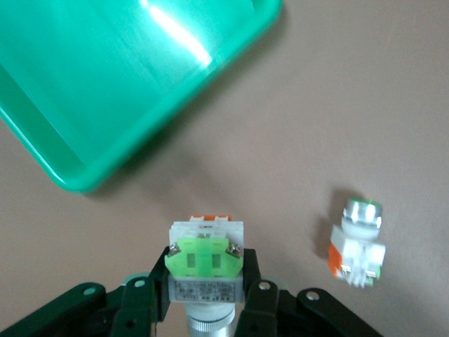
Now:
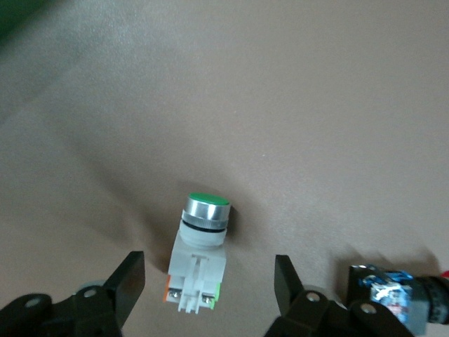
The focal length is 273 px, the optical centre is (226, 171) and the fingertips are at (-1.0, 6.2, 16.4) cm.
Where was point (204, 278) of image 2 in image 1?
[368, 261]
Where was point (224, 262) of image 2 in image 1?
[383, 250]
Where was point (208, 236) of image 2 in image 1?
[367, 229]
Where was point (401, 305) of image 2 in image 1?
out of view
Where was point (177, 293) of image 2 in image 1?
[347, 270]
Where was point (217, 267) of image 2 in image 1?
[378, 253]
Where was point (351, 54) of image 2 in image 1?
out of view
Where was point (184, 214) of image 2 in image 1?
[345, 211]
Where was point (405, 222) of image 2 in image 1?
out of view
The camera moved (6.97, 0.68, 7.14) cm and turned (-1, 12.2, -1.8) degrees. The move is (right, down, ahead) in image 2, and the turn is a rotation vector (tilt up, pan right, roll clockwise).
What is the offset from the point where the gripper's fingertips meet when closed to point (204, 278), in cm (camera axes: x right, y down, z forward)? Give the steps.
Match in image 1: (368, 261)
Lens distortion: small
Corrected for the turn = (368, 261) rotated by (1, -12.2, 1.8) degrees = (298, 252)
Shift in x = 298 - 204 = 94 px
Pixels from centre = 298 - 226 = 72 px
Depth = (focal length * move right - pixels from centre * move ahead) / shift = (273 * 6.97 - 72 * 7.14) / 94 = (1902.81 - 514.08) / 94 = 1388.73 / 94 = 14.8 cm
Right of the camera = (x - centre x) * depth / focal length = (204 - 226) * 14.8 / 273 = -1.2 cm
Down from the camera = (y - centre y) * depth / focal length = (278 - 171) * 14.8 / 273 = 5.8 cm
From the fingertips = (right, down, depth) - fingertips = (-1.2, 5.8, 14.8) - (-1.0, 6.2, 16.4) = (-0.2, -0.4, -1.6) cm
If I closed now, would that point be between the fingertips? yes
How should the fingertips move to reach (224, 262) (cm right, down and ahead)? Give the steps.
Match in image 1: (383, 250)
Lens distortion: small
Corrected for the turn = (383, 250) rotated by (1, -12.2, 1.8) degrees = (310, 242)
Shift in x = 310 - 224 = 86 px
Pixels from centre = 310 - 226 = 84 px
Depth = (focal length * move right - pixels from centre * move ahead) / shift = (273 * 6.97 - 84 * 7.14) / 86 = (1902.81 - 599.76) / 86 = 1303.05 / 86 = 15.2 cm
Right of the camera = (x - centre x) * depth / focal length = (224 - 226) * 15.2 / 273 = -0.1 cm
Down from the camera = (y - centre y) * depth / focal length = (262 - 171) * 15.2 / 273 = 5.1 cm
From the fingertips = (right, down, depth) - fingertips = (-0.1, 5.1, 15.2) - (-1.0, 6.2, 16.4) = (0.9, -1.1, -1.2) cm
If I closed now, would that point be between the fingertips? maybe
